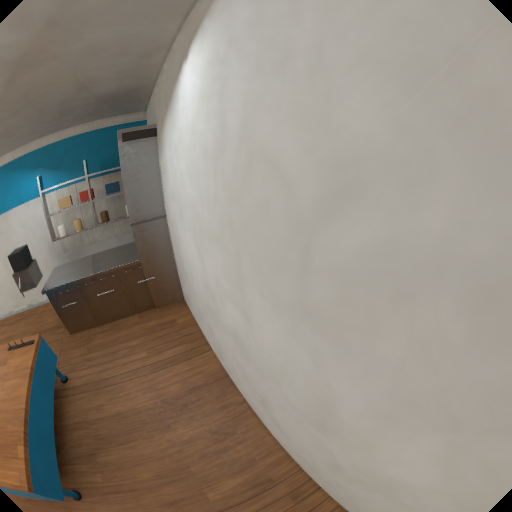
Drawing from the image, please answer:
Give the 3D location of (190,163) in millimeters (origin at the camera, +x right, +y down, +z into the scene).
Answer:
(-421, -594, 1204)

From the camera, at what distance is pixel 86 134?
2.499 m

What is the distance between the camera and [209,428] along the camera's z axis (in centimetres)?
154.7

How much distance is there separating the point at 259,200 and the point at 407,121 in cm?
50.4

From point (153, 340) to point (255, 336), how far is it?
7.416 feet

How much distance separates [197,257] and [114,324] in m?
2.442

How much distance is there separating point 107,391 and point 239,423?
1.667 m

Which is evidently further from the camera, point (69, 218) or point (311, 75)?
point (69, 218)

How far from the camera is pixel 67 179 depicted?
2.615m

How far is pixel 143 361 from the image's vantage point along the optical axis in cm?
222.8

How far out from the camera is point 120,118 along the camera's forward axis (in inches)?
109.25

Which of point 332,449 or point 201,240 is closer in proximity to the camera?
point 332,449

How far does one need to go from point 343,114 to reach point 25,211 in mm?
5156

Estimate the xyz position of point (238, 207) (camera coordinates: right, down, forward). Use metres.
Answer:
(-0.069, -0.192, 0.808)

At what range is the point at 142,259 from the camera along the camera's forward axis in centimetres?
274.5

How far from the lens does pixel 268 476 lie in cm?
109.5

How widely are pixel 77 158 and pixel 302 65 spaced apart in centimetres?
435.6

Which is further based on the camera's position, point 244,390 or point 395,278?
point 244,390

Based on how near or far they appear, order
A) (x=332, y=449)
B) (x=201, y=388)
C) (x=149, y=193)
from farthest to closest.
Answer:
(x=149, y=193), (x=201, y=388), (x=332, y=449)

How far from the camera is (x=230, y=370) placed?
196.5cm

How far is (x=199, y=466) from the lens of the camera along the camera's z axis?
115.9 cm

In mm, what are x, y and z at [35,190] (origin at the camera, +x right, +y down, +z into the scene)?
(-4246, -1261, 2233)

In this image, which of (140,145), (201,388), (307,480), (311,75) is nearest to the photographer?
(311,75)
